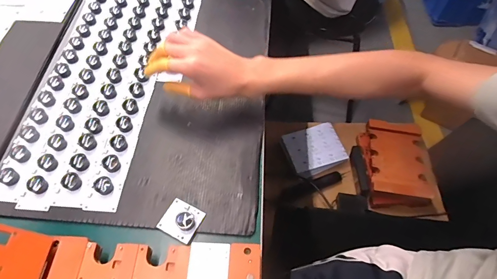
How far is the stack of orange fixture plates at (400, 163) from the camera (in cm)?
103.9
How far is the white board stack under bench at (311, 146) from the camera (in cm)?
108.5
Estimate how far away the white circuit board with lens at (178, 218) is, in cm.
42.7
